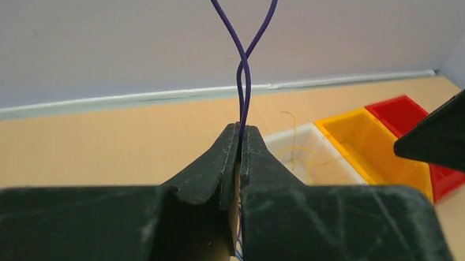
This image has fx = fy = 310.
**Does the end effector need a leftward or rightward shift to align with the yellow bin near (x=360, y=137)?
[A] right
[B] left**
A

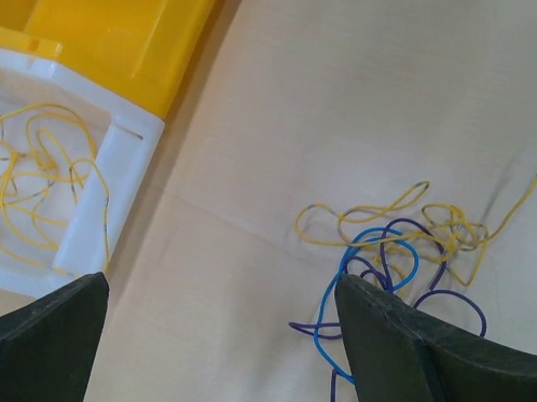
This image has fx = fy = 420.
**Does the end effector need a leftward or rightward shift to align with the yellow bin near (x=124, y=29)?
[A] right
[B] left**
B

